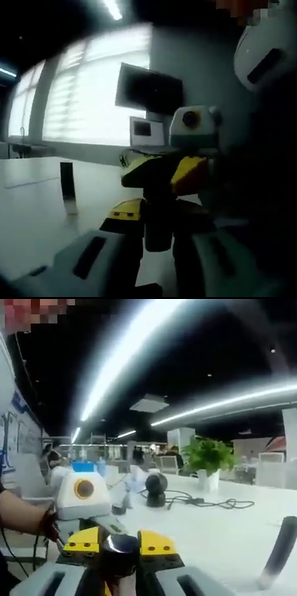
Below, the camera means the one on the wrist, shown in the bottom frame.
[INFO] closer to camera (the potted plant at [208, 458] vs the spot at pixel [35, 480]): the potted plant at [208, 458]
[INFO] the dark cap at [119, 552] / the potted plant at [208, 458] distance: 32 inches
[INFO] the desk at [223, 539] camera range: 11 inches
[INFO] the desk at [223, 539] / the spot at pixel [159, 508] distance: 12 inches
